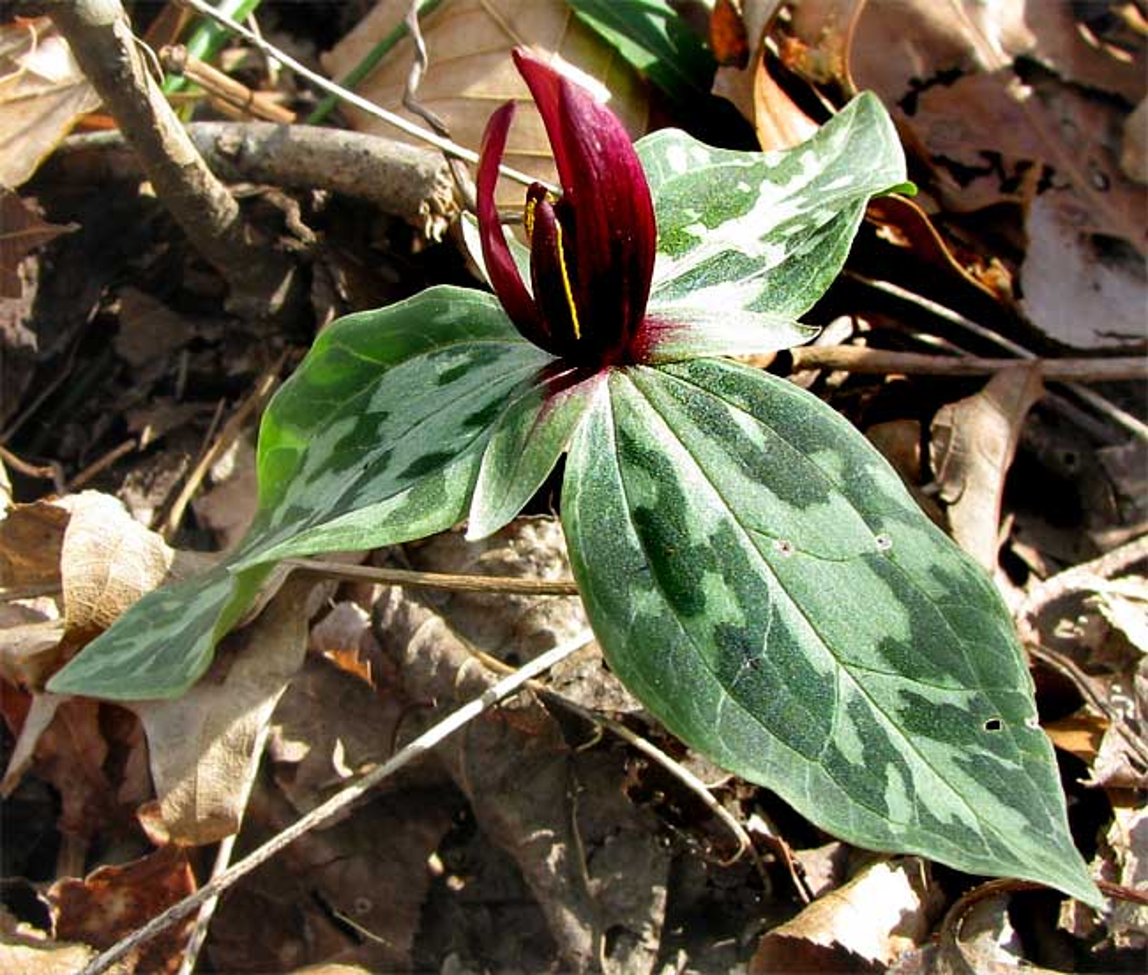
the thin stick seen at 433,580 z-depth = 283mm
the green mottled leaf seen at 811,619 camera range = 227mm
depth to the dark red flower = 236mm
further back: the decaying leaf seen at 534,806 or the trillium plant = the decaying leaf
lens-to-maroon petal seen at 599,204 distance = 233mm
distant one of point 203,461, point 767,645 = point 203,461
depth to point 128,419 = 333mm
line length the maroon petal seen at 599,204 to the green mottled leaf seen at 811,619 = 62mm
